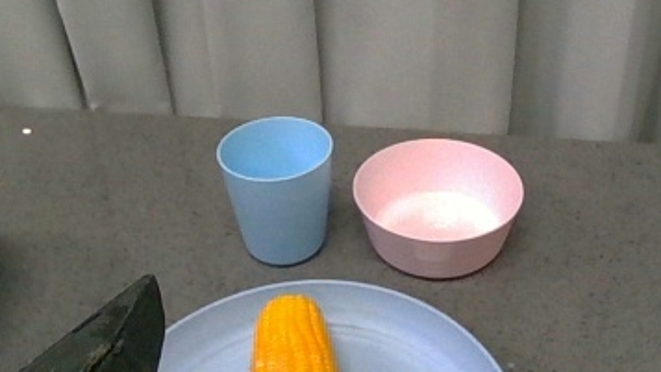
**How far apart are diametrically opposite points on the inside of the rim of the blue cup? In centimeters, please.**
7.1 cm

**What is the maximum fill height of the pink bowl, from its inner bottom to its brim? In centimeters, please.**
4.4 cm

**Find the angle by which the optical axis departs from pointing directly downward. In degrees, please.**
54°

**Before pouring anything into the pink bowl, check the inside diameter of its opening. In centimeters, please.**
11.0 cm

